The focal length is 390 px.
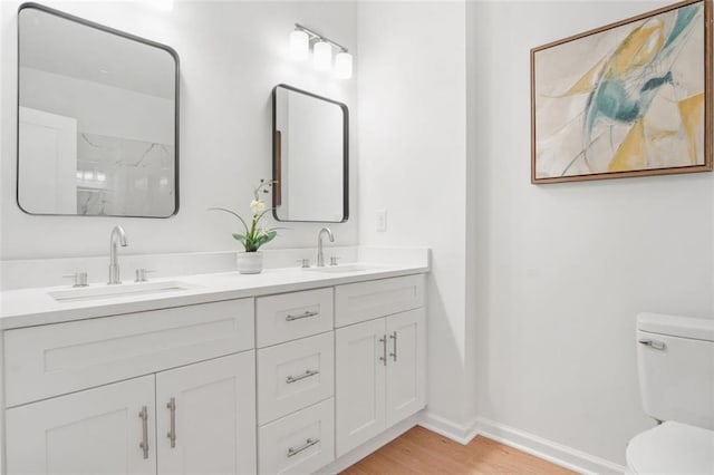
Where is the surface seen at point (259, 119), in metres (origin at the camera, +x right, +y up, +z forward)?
(-0.49, 0.59, 1.97)

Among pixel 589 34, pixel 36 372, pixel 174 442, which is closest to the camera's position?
pixel 36 372

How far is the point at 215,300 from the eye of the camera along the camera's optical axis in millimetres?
1229

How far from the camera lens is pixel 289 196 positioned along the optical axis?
2.12 m

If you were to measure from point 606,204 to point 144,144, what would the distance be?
1.93 m

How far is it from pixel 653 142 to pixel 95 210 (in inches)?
84.7

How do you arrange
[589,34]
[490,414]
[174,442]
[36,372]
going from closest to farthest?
[36,372] → [174,442] → [589,34] → [490,414]

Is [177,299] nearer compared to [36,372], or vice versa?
[36,372]

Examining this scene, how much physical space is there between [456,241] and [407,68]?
3.33ft

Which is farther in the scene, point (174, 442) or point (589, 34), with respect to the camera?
point (589, 34)

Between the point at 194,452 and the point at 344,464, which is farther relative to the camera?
the point at 344,464

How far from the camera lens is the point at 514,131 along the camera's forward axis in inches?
76.6

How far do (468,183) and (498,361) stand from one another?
0.92 m

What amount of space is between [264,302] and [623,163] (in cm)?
152

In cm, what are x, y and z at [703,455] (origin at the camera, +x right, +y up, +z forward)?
(98, -62, 112)

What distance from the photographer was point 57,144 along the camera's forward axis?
1387mm

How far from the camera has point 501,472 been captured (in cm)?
173

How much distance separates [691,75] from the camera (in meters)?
1.47

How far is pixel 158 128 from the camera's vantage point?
163cm

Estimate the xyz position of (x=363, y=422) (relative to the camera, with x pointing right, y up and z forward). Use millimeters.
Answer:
(27, -808, 1727)

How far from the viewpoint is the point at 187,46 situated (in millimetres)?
1719

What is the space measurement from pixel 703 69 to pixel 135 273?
88.6 inches

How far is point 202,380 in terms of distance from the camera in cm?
120
